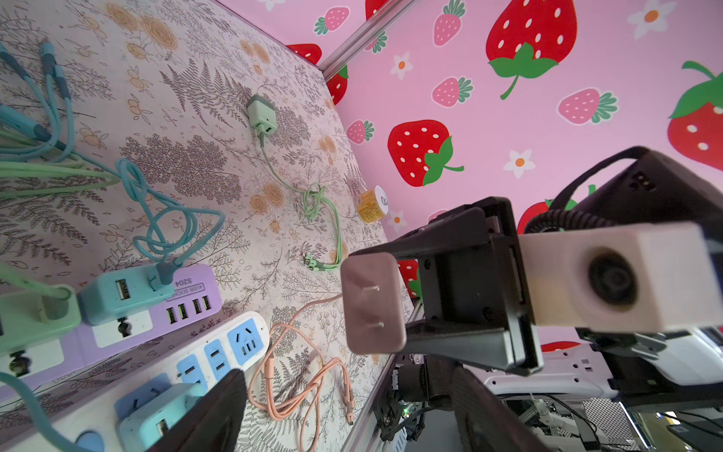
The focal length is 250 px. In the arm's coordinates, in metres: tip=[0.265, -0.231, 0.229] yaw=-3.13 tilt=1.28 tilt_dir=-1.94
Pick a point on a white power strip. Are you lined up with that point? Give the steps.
White power strip: pixel (94, 415)
Where the gripper would land if lowered vertically: (173, 408)
Gap right in the picture: about -0.031 m
Gap up in the picture: about -0.003 m
Picture right, in the arm's axes = (cos(yaw), sin(yaw)) = (cos(-3.13), sin(-3.13)) = (-1.000, -0.012)
Picture up, in the arm's axes = (-sin(yaw), cos(yaw)) = (0.012, -1.000)
Move = gap right * picture right + gap up * picture up = -0.031 * (-1.000, -0.012) + (-0.003) * (0.012, -1.000) = (0.031, 0.003) m
New position = tip + move = (0.265, -0.231) + (0.031, 0.003) = (0.296, -0.228) m
Length of the move = sqrt(0.031^2 + 0.003^2) = 0.031 m
Lined up (within 0.02 m)? 0.031 >= 0.02, so no
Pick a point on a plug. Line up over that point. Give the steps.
Plug: pixel (121, 292)
Where the gripper would land if lowered vertically: (173, 408)
Gap right in the picture: about -0.055 m
Gap up in the picture: about 0.057 m
Picture right, in the arm's axes = (cos(yaw), sin(yaw)) = (cos(-3.13), sin(-3.13)) = (-1.000, -0.012)
Picture up, in the arm's axes = (-sin(yaw), cos(yaw)) = (0.012, -1.000)
Move = gap right * picture right + gap up * picture up = -0.055 * (-1.000, -0.012) + 0.057 * (0.012, -1.000) = (0.056, -0.056) m
New position = tip + move = (0.265, -0.231) + (0.056, -0.056) = (0.321, -0.287) m
Length of the move = sqrt(0.056^2 + (-0.056)^2) = 0.079 m
Lined up to begin with (within 0.02 m)? 0.079 >= 0.02, so no
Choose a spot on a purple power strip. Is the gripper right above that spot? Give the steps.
Purple power strip: pixel (194, 280)
Where the gripper would land if lowered vertically: (173, 408)
Gap right in the picture: about -0.003 m
Gap up in the picture: about 0.102 m
Picture right, in the arm's axes = (cos(yaw), sin(yaw)) = (cos(-3.13), sin(-3.13)) = (-1.000, -0.012)
Picture up, in the arm's axes = (-sin(yaw), cos(yaw)) = (0.012, -1.000)
Move = gap right * picture right + gap up * picture up = -0.003 * (-1.000, -0.012) + 0.102 * (0.012, -1.000) = (0.004, -0.102) m
New position = tip + move = (0.265, -0.231) + (0.004, -0.102) = (0.269, -0.333) m
Length of the move = sqrt(0.004^2 + (-0.102)^2) = 0.102 m
Lined up (within 0.02 m)? 0.102 >= 0.02, so no
